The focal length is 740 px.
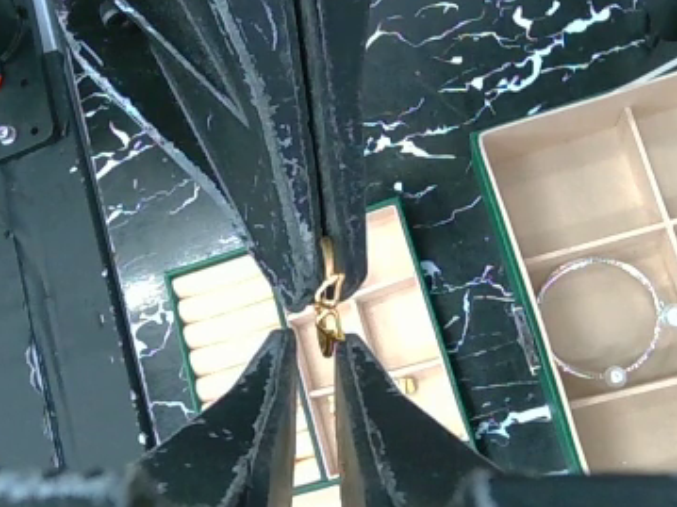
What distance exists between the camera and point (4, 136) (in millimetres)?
525

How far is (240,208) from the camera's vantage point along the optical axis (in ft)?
0.477

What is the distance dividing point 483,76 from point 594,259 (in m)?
0.136

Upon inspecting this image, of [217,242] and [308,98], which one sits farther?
[217,242]

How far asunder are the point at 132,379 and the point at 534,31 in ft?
1.119

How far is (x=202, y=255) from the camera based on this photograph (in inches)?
19.07

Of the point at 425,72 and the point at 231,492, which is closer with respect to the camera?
the point at 231,492

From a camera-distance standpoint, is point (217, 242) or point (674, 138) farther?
point (217, 242)

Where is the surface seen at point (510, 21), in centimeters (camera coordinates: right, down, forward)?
(10.9, -14.8, 47.2)

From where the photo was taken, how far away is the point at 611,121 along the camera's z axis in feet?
1.412

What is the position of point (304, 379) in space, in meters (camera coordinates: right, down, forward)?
(-0.020, 0.074, 0.435)

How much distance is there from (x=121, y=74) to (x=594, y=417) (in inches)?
13.55

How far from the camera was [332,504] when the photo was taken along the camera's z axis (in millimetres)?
434

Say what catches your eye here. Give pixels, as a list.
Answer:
- slim bangle [608, 319]

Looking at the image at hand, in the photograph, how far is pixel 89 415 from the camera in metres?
0.477

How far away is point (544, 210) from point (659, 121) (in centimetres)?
8.5

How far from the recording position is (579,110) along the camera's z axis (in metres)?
0.394

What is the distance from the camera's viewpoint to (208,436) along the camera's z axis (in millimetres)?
91
